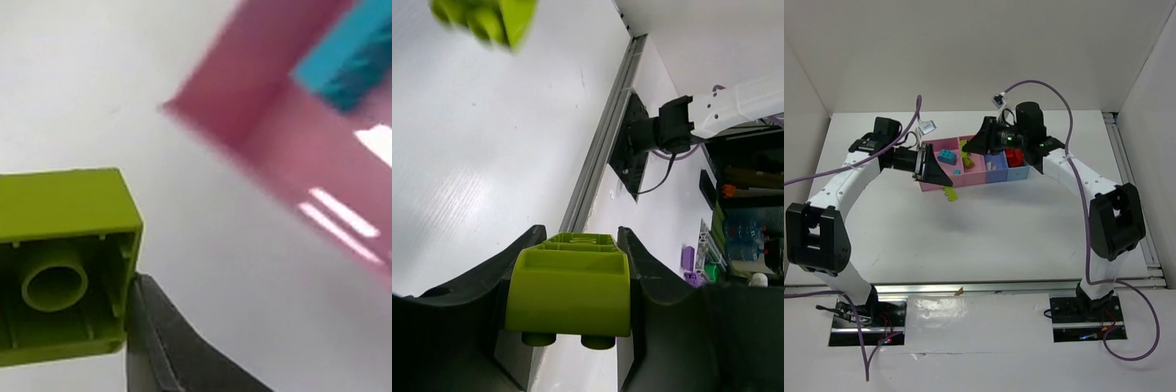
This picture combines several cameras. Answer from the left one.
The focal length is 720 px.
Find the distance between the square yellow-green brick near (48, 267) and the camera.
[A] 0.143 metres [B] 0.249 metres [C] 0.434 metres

A

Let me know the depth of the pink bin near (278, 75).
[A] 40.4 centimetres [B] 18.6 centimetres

A

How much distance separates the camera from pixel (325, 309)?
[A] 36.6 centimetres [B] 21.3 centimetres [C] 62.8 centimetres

A

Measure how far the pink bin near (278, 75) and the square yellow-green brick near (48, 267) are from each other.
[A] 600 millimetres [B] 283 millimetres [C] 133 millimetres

B

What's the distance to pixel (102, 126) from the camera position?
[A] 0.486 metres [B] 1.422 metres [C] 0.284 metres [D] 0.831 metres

A

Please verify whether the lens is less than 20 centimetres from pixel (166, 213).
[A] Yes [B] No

B

